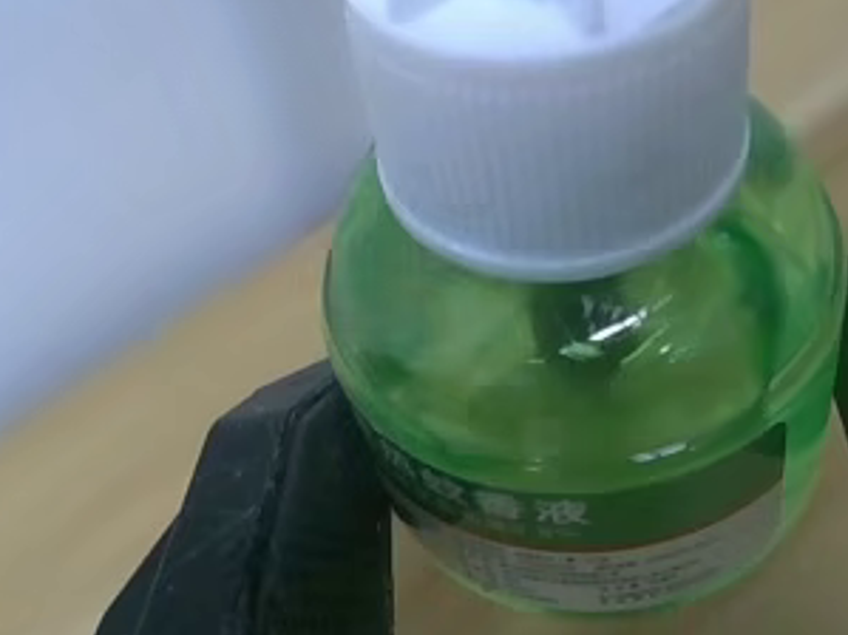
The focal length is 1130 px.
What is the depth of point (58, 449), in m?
0.178
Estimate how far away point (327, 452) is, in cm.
8.5
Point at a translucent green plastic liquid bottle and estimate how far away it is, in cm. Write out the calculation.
Position in the image: (599, 443)
Endpoints: (357, 408), (837, 338)
Apparent size = √((837 - 357)² + (408 - 338)²) = 485 px
True size ≈ 3.6 cm
Depth = focal length × true size / apparent size = 1130 × 3.6 / 485 = 8.4 cm
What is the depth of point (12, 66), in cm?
17.3
